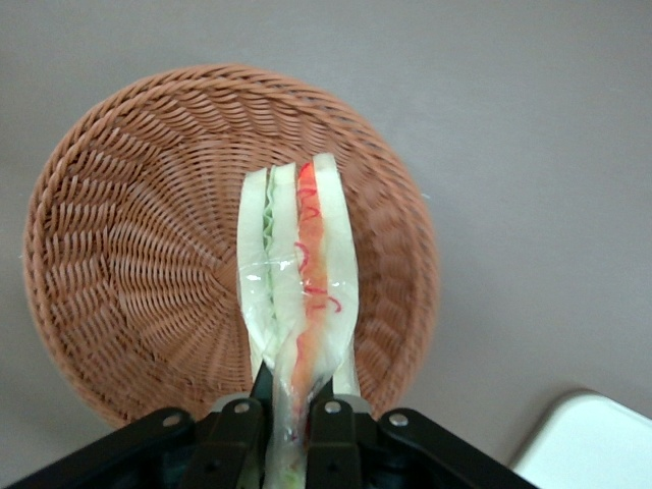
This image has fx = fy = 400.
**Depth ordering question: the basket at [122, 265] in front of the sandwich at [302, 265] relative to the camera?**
No

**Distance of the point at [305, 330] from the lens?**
I'd say 13.9 cm.

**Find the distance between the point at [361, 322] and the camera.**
Approximately 32.4 cm.

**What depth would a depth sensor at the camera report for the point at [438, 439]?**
The point at [438, 439] sits about 10.1 cm away.

